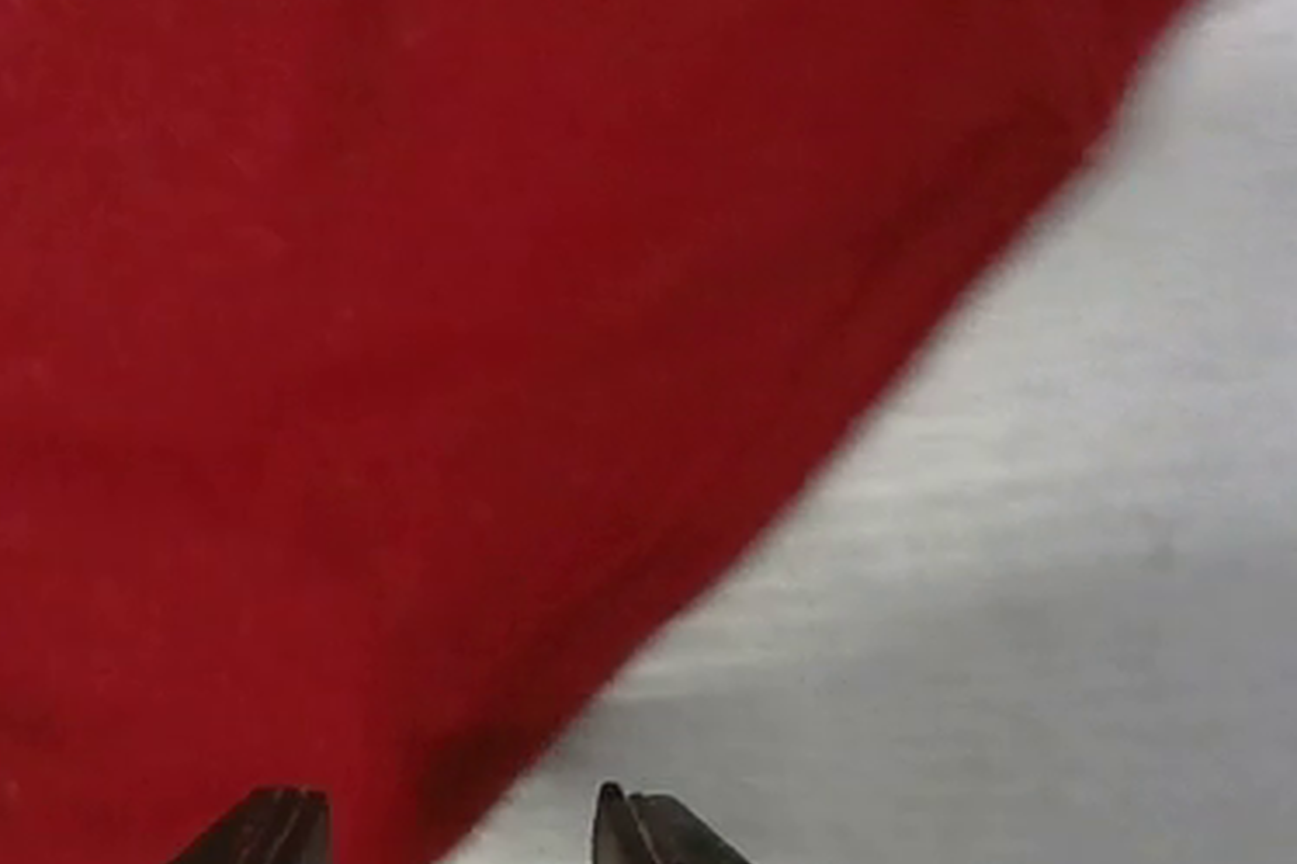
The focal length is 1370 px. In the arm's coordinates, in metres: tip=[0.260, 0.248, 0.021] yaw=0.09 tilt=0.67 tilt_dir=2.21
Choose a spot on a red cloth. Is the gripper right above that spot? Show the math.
Red cloth: at (50, 327)
Where the gripper would land: (491, 752)
Offset right in the image ~ -0.061 m
Offset up in the image ~ 0.048 m
Image right, in the arm's axes = (cos(yaw), sin(yaw)) = (cos(0.09), sin(0.09)) = (0.996, 0.090)
Image up, in the arm's axes = (-sin(yaw), cos(yaw)) = (-0.090, 0.996)
Move = offset right * image right + offset up * image up = -0.061 * (0.996, 0.090) + 0.048 * (-0.090, 0.996) = (-0.065, 0.042) m
Goal = tip + move = (0.260, 0.248) + (-0.065, 0.042) = (0.195, 0.290) m
Distance to move = sqrt((-0.065)**2 + 0.042**2) = 0.077 m
Lined up (within 0.02 m)? 0.077 >= 0.02, so no
